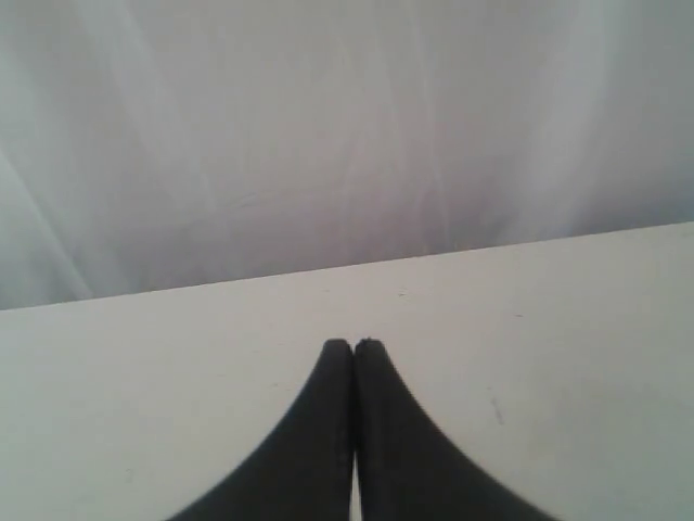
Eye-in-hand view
(1) Estimate how far the point at (328, 492) lies from the point at (441, 455) in the physical scene.
Solution: 1.8 cm
(2) So is the point at (162, 51) further from the camera than 30 cm, would you say? (yes/no)
Solution: yes
(3) How far back is the point at (135, 428) relative to the point at (328, 492), as seen by the camera?
Solution: 44.7 cm
(4) The point at (111, 62) from the point at (523, 429), distance?
Solution: 58.9 cm
(5) Find the distance between the point at (657, 326) and the camera.
Solution: 51.7 cm
(6) The point at (523, 429) — depth?
Solution: 44.2 cm
(7) Next: the point at (441, 455) or the point at (111, 62), which is closer to the camera?
Solution: the point at (441, 455)
(8) What is the true 3D distance from the point at (657, 326) to the point at (135, 428)?
Solution: 50.7 cm
